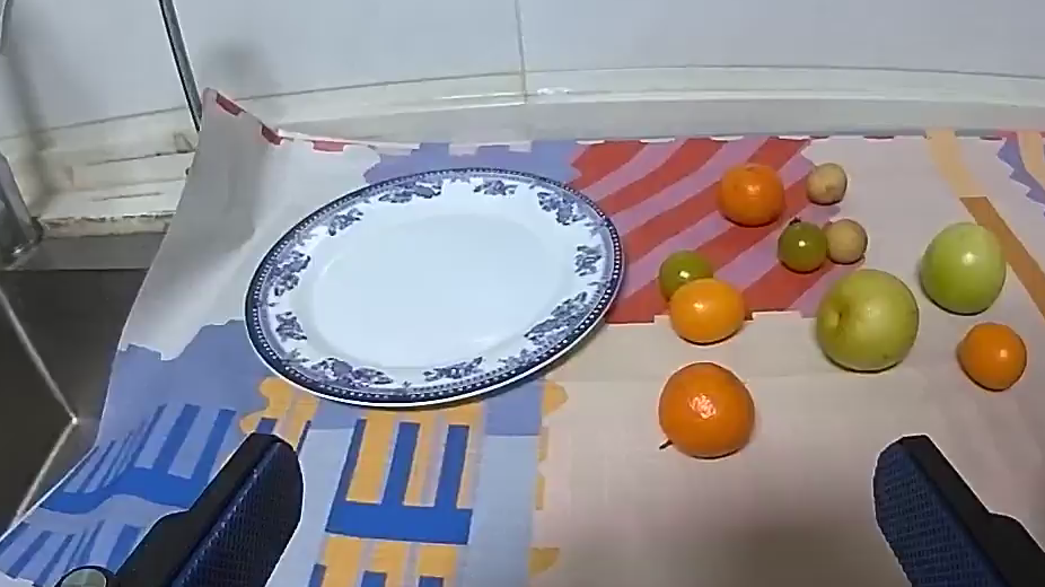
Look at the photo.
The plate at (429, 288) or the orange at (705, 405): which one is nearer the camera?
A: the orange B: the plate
A: the orange
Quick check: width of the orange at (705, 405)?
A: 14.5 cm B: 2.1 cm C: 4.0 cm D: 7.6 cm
C: 4.0 cm
